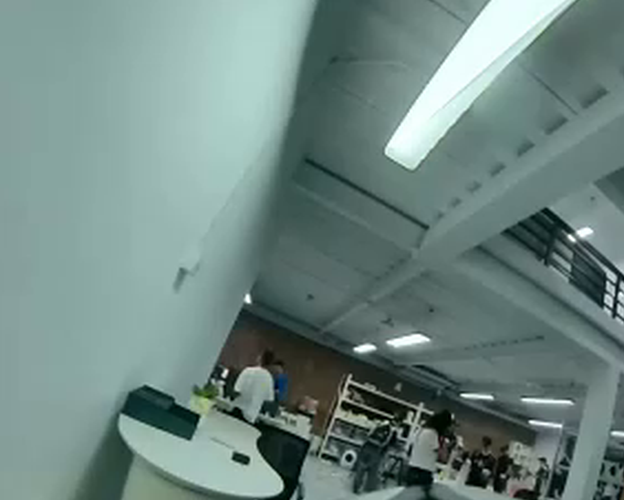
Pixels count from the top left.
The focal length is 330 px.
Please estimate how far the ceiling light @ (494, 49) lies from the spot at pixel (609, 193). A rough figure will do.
Roughly 286 centimeters.
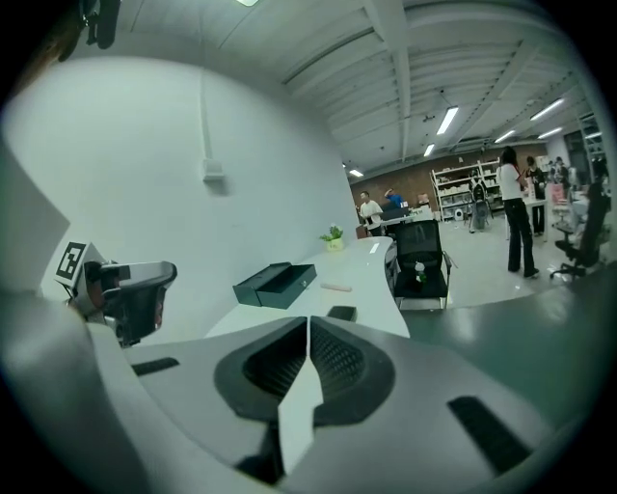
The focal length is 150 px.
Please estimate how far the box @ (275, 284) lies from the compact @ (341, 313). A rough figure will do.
Roughly 33 centimeters.
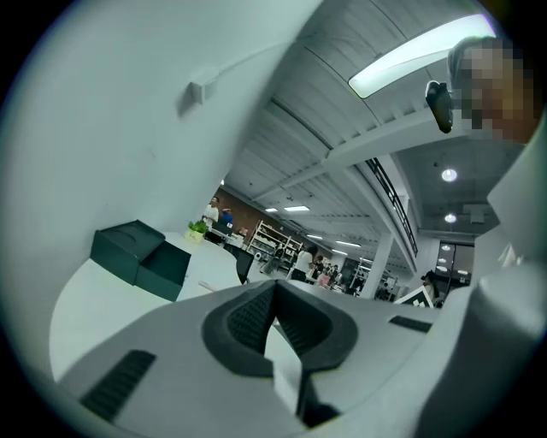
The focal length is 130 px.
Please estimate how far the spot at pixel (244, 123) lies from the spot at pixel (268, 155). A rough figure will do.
Roughly 154 centimeters.
